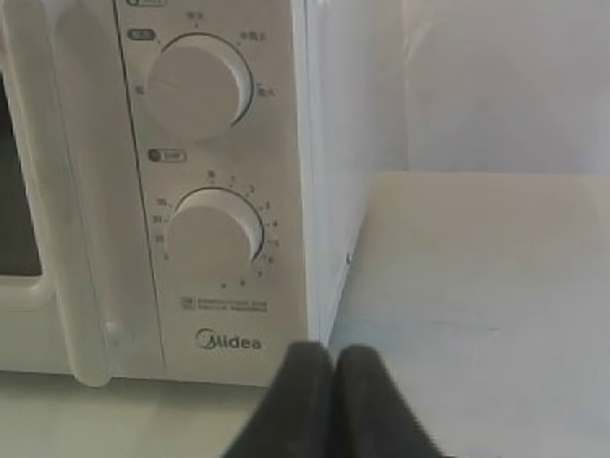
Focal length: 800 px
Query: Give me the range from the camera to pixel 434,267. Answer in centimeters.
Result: 61.9
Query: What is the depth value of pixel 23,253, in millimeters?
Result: 451
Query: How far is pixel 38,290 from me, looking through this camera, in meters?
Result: 0.443
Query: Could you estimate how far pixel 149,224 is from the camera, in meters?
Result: 0.404
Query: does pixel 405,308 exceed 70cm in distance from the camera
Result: No.
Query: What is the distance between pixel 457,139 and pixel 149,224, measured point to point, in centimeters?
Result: 55.7
